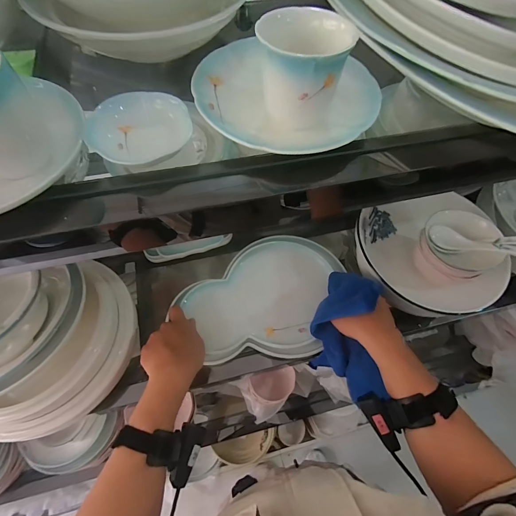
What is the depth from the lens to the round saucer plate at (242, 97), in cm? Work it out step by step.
Edges: (190, 79), (378, 116)
Actual size across the view ≈ 19.8 cm
Apparent size = √((378 − 190)² + (116 − 79)²) = 192 px
Focal length ≈ 300 px
Depth = focal length × actual size / apparent size = 300 × 19.8 / 192 = 30.9 cm
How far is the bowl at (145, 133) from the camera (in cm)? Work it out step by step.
Edges: (85, 129), (192, 129)
Actual size across the view ≈ 9.9 cm
Apparent size = 192 − 85 = 107 px
Depth = focal length × actual size / apparent size = 300 × 9.9 / 107 = 27.8 cm
